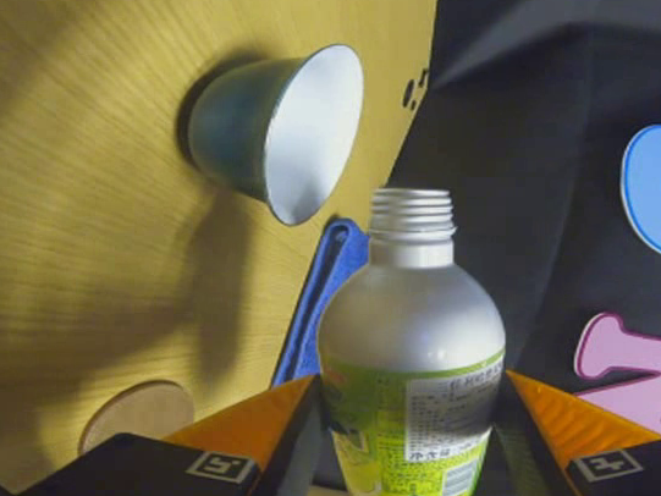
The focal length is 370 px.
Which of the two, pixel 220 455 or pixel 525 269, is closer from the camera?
pixel 220 455

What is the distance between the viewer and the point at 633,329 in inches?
13.76

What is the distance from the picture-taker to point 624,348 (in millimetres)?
346

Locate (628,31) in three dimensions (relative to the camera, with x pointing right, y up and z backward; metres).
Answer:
(0.485, 0.456, -0.356)

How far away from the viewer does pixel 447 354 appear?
99mm

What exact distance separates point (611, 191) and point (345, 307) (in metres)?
0.512

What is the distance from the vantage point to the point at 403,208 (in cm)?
11.1

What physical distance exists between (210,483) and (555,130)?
64.3 centimetres

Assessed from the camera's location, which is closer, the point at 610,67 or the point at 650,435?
the point at 650,435

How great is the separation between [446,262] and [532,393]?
0.063 metres

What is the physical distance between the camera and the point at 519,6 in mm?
458

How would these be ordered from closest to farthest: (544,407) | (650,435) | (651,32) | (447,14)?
1. (650,435)
2. (544,407)
3. (651,32)
4. (447,14)

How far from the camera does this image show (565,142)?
18.82 inches

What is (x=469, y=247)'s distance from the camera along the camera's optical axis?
0.489 m

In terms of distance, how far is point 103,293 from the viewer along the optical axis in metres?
0.116

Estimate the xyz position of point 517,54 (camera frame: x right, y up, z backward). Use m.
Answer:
(0.319, 0.416, -0.524)

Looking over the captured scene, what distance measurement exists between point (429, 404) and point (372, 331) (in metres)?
0.032
